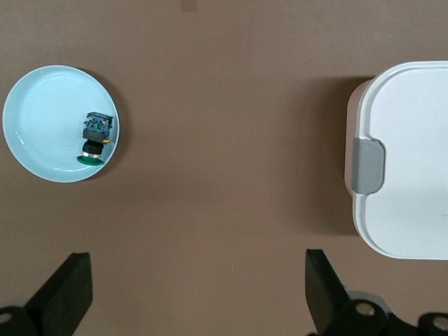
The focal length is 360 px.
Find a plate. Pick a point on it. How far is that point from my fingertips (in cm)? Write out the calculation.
Where the fingertips would meet: pixel (200, 257), depth: about 16.4 cm
Plate: pixel (50, 99), depth: about 57.5 cm
Forward = object depth - fingertip depth = 57.5 - 16.4 = 41.1 cm
Right of the fingertips: about -26.5 cm
Down from the fingertips: about -9.5 cm
Total distance = sqrt(forward^2 + right^2 + down^2) = sqrt(41.1^2 + (-26.5)^2 + (-9.5)^2) = 49.8 cm
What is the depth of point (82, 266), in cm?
14.1
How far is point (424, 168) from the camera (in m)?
0.413
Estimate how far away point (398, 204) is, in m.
0.420
